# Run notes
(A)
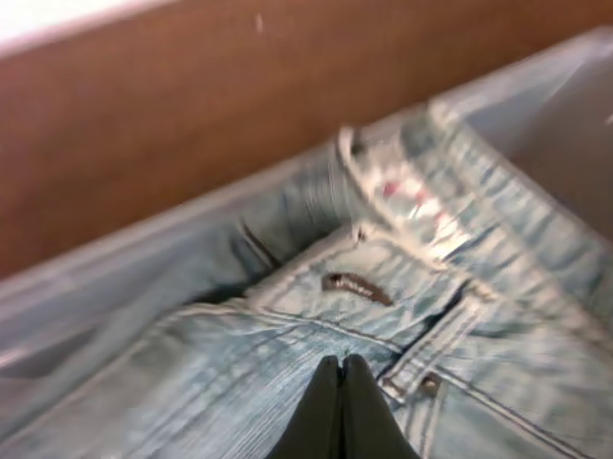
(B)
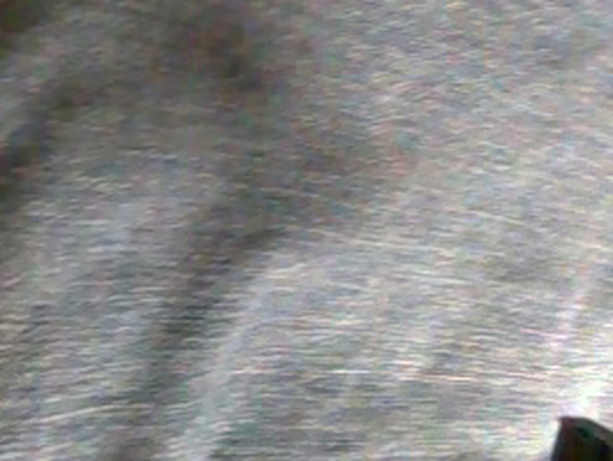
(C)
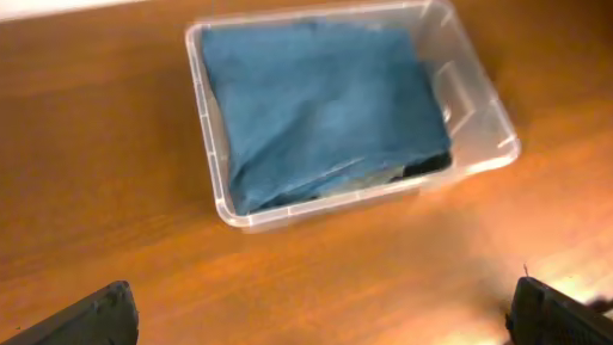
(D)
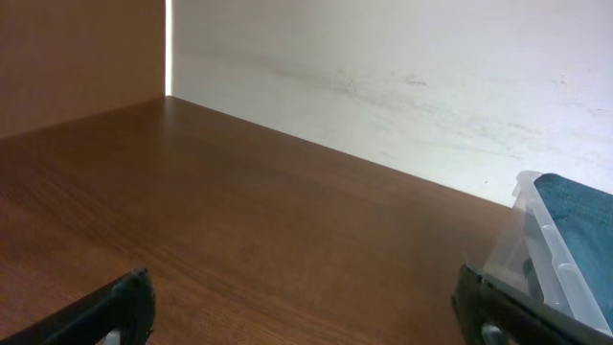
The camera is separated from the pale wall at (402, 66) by 0.54 metres.
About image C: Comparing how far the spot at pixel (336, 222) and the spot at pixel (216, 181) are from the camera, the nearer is the spot at pixel (216, 181).
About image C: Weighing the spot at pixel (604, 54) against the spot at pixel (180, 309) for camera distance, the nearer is the spot at pixel (180, 309).
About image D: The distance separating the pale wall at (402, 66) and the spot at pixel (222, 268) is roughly 0.44 metres.
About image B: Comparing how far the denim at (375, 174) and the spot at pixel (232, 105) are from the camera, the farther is the denim at (375, 174).
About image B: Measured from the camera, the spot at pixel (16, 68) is 0.07 metres away.
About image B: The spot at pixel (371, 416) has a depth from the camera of 0.13 metres.
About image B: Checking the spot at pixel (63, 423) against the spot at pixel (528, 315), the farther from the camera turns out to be the spot at pixel (528, 315).
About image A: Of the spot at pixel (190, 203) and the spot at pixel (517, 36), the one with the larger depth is the spot at pixel (517, 36).
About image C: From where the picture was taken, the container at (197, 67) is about 0.48 metres away.
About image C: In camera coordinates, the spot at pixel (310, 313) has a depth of 0.52 metres.
